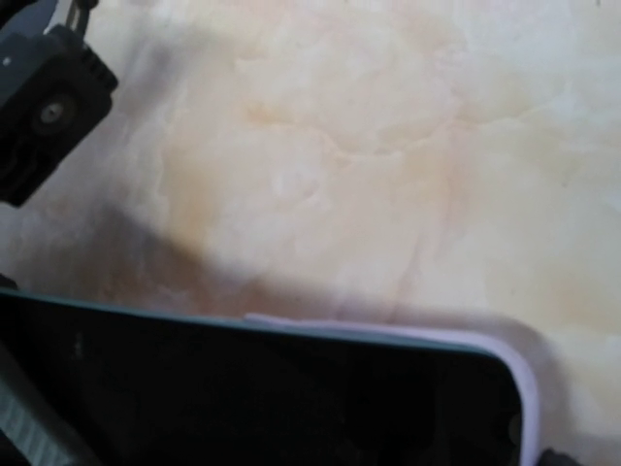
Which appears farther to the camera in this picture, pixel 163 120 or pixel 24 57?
pixel 163 120

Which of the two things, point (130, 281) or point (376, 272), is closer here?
point (376, 272)

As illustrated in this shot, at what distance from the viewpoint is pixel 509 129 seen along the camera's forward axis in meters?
0.116

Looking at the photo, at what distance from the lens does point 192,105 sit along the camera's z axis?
16.6 cm

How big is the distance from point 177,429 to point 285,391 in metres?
0.028

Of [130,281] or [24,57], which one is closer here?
[24,57]

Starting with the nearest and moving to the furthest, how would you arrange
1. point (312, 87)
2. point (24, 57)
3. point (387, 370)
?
point (387, 370), point (24, 57), point (312, 87)

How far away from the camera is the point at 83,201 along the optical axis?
181mm

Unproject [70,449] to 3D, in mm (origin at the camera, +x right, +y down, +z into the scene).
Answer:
(-52, 48, 98)

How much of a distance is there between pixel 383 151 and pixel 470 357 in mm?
59

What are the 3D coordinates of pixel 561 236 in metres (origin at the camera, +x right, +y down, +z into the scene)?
(0.058, 0.001, 0.105)

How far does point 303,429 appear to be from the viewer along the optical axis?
0.100 m

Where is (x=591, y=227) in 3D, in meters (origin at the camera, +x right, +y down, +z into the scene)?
(0.065, -0.001, 0.103)

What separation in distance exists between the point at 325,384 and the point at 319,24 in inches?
4.30

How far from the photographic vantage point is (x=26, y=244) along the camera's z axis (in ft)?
0.633

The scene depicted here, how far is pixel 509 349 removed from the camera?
10.5 centimetres

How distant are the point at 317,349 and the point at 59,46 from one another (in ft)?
0.344

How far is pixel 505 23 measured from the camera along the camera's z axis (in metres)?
0.122

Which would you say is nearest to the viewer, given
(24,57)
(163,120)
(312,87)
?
(24,57)

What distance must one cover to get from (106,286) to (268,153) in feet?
0.244

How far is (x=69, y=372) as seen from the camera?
11.5 centimetres

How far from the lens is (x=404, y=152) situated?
0.127 metres

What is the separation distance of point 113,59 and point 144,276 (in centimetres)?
9.9
